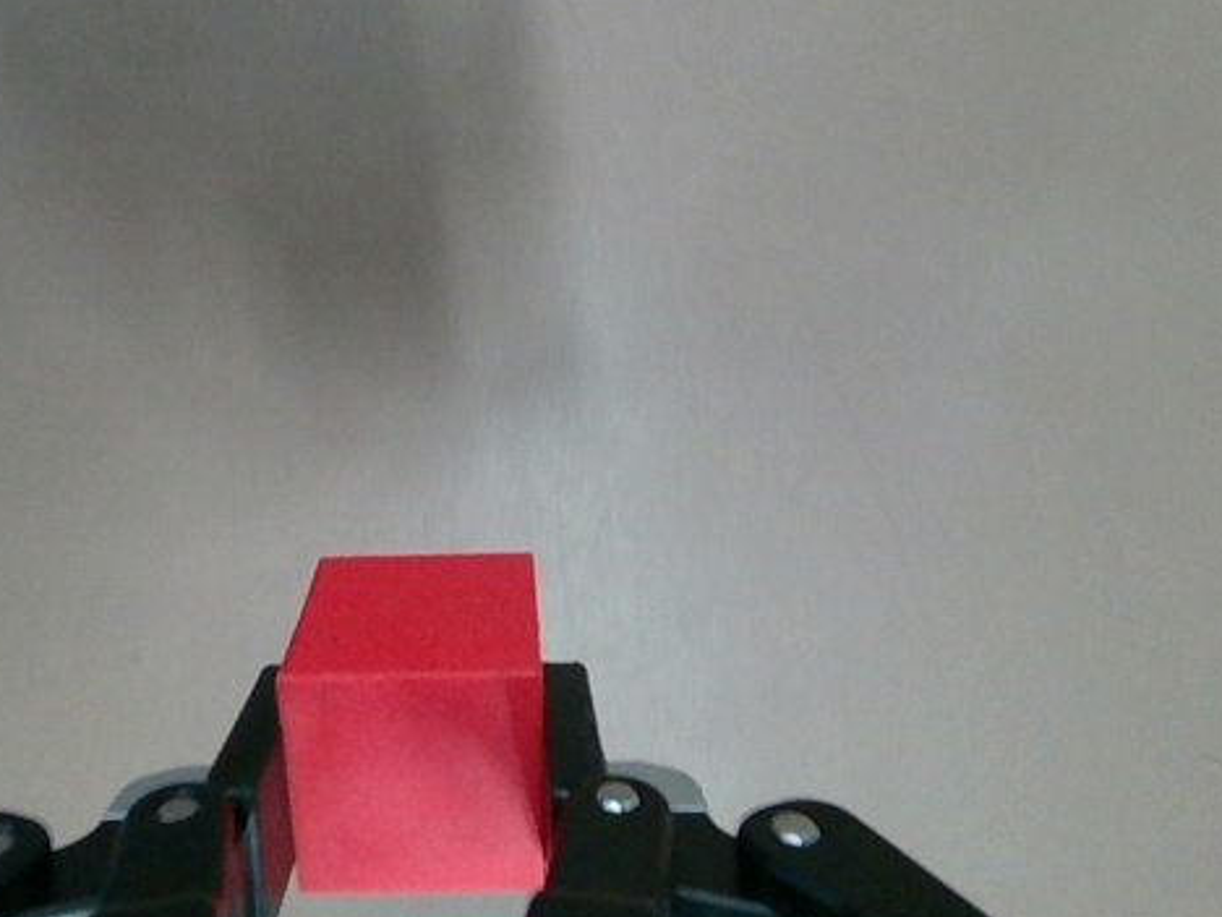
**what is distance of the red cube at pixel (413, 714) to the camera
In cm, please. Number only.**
12.5

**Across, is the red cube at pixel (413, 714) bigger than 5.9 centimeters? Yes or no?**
No

